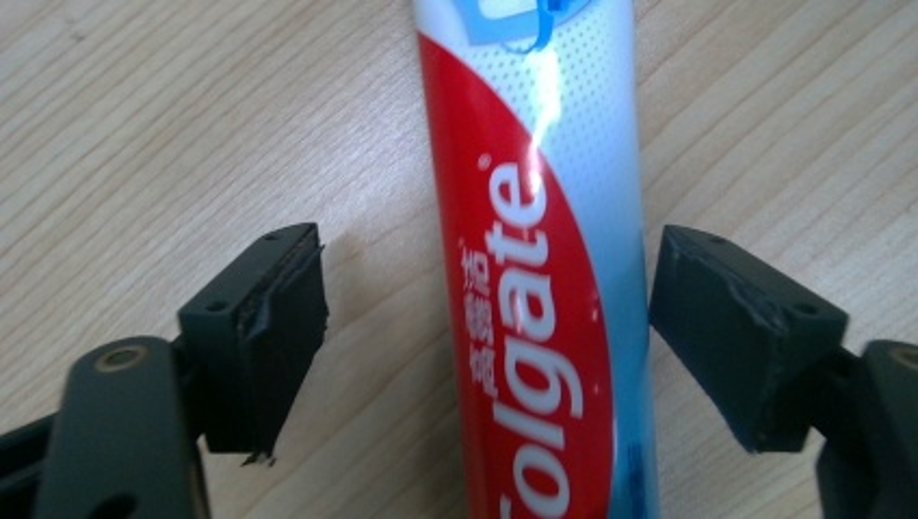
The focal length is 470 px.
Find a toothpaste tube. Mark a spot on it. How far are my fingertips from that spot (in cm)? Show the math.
Where the fingertips would meet: pixel (499, 290), depth ≈ 11.4 cm
Toothpaste tube: pixel (527, 59), depth ≈ 8.0 cm
Forward = object depth - fingertip depth = 8.0 - 11.4 = -3.4 cm
Right of the fingertips ≈ 0.2 cm
Down from the fingertips ≈ -4.2 cm
Straight-line distance = √(forward² + right² + down²) = √((-3.4)² + 0.2² + (-4.2)²) = 5.4 cm
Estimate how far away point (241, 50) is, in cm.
11.0
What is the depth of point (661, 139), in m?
0.113
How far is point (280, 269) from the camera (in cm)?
8.0
